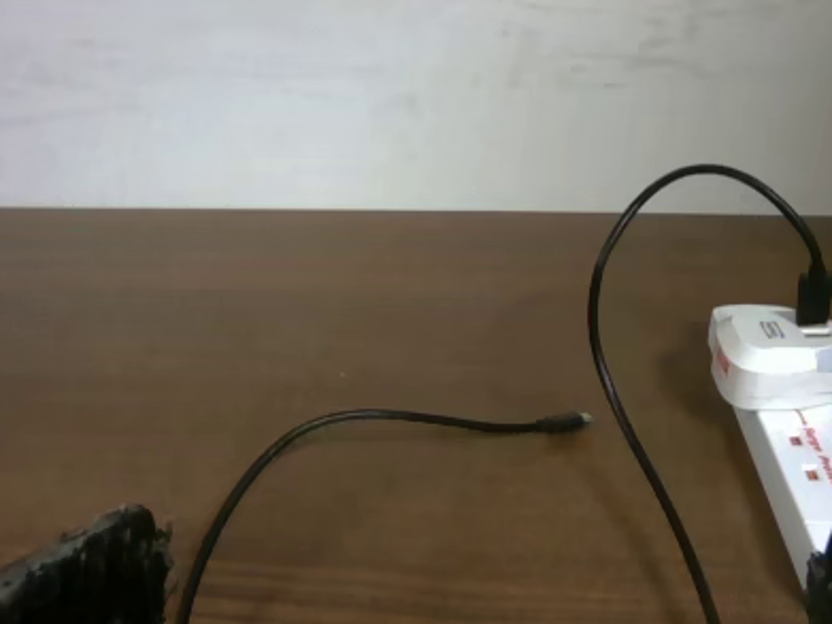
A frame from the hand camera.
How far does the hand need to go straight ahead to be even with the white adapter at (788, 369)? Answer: 21.7 cm
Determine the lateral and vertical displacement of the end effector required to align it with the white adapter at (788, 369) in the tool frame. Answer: 14.0 cm to the right; 10.0 cm down
